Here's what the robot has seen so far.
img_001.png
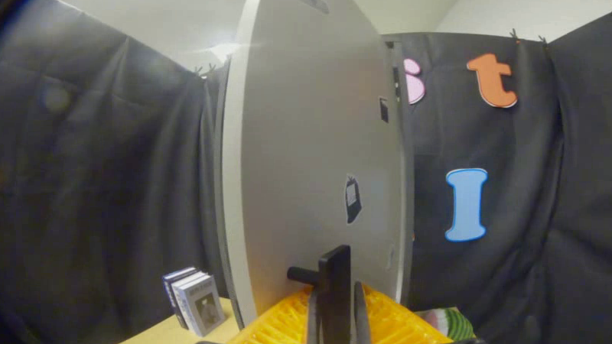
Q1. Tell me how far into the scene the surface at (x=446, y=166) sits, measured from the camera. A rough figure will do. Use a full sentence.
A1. The depth at the surface at (x=446, y=166) is 74 cm.

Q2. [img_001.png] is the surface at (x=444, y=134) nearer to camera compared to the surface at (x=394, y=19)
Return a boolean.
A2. True

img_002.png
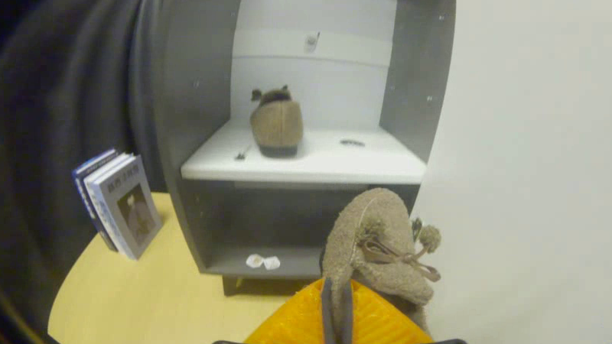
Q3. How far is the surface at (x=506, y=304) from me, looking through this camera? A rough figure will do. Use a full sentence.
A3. From where the picture was taken, the surface at (x=506, y=304) is about 15 cm away.

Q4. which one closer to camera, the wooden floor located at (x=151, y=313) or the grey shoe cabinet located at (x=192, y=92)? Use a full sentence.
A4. The nearer to the camera, of the wooden floor located at (x=151, y=313) and the grey shoe cabinet located at (x=192, y=92), is the grey shoe cabinet.

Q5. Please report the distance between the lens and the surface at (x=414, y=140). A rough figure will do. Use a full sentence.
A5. Along the camera's viewing axis, the surface at (x=414, y=140) is 38 cm out.

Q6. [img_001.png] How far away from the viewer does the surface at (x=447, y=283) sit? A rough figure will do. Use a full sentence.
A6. By my estimate, the surface at (x=447, y=283) is 73 cm from the camera.

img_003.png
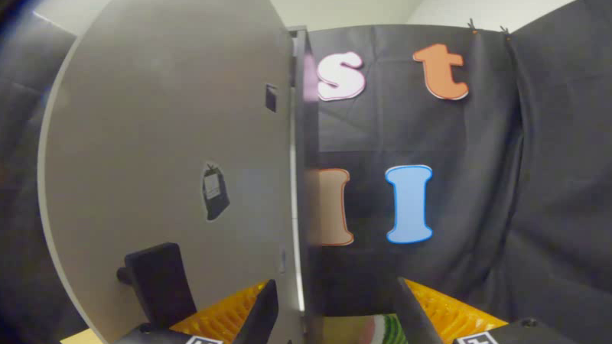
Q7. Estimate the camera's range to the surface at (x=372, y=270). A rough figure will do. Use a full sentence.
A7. The estimated depth of the surface at (x=372, y=270) from the camera is 77 cm.

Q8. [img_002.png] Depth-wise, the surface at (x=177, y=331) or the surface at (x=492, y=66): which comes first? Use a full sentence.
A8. Of the two, the surface at (x=177, y=331) and the surface at (x=492, y=66), the one nearest the camera is the surface at (x=492, y=66).

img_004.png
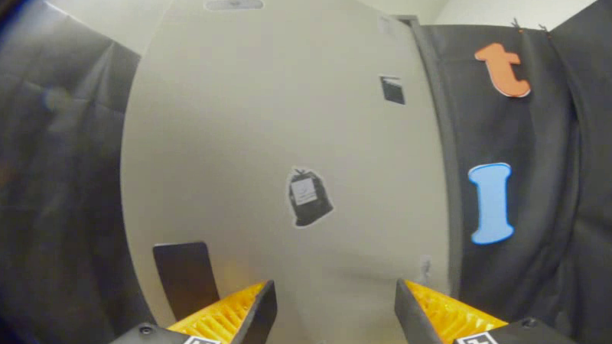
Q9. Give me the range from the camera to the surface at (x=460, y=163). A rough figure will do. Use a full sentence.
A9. Along the camera's viewing axis, the surface at (x=460, y=163) is 65 cm out.

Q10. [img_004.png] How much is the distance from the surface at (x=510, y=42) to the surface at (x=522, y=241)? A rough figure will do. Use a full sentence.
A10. As the crow flies, the surface at (x=510, y=42) to the surface at (x=522, y=241) is 80 cm.

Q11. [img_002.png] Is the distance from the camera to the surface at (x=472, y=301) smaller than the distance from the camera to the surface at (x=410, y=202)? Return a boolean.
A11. True

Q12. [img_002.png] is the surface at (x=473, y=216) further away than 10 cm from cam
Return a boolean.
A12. True

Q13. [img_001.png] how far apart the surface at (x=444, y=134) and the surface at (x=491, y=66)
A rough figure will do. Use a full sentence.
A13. distance from the surface at (x=444, y=134) to the surface at (x=491, y=66) is roughly 36 cm

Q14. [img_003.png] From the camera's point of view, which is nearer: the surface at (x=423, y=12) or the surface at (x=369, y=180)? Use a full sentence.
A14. Looking at the surface at (x=423, y=12) and the surface at (x=369, y=180), the camera sits closer to the surface at (x=369, y=180).

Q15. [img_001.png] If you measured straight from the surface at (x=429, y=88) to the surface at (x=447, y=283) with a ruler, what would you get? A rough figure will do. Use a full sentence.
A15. In the real scene, the surface at (x=429, y=88) and the surface at (x=447, y=283) are separated by 82 cm, point to point.

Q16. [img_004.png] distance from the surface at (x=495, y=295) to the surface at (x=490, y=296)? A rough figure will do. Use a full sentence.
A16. Measured in 3D, the distance from the surface at (x=495, y=295) to the surface at (x=490, y=296) is 2 cm.

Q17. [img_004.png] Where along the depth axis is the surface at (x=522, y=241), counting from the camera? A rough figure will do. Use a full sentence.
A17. The depth at the surface at (x=522, y=241) is 54 cm.

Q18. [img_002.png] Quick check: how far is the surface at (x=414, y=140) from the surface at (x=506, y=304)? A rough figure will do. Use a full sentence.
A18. Going straight from the surface at (x=414, y=140) to the surface at (x=506, y=304) covers 32 cm.

